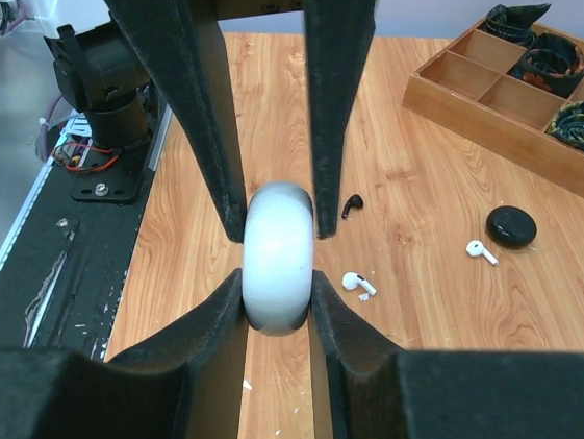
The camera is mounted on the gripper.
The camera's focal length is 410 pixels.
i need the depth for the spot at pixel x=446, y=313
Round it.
37 cm
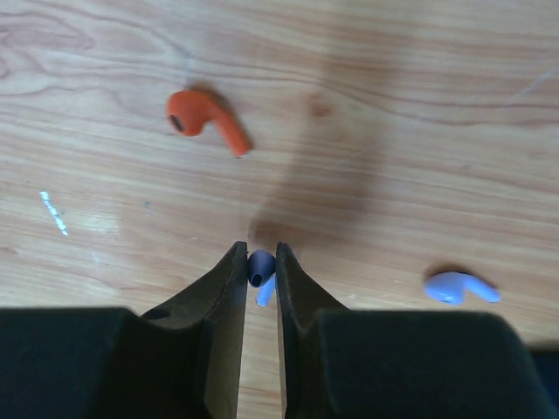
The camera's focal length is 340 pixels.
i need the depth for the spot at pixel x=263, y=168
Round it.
14 cm
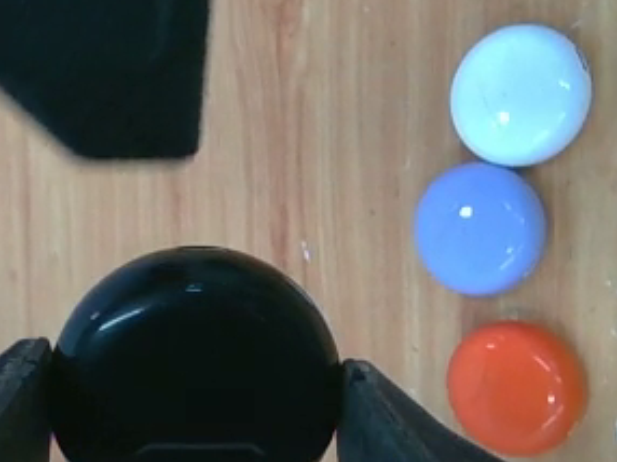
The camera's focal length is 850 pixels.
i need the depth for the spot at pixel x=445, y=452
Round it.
10 cm
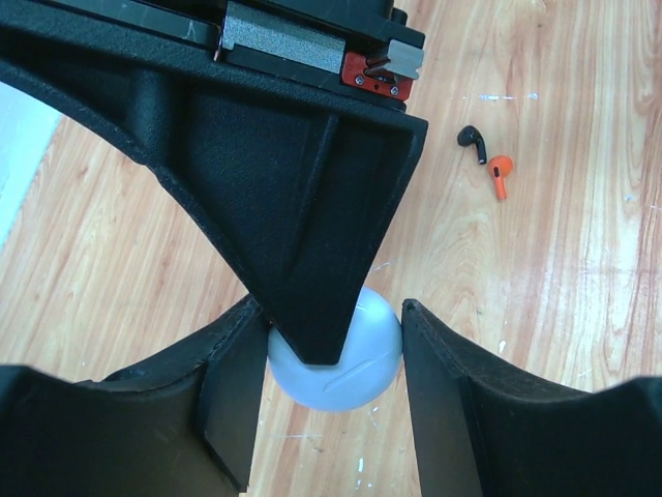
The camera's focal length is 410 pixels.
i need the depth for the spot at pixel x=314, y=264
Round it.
11 cm
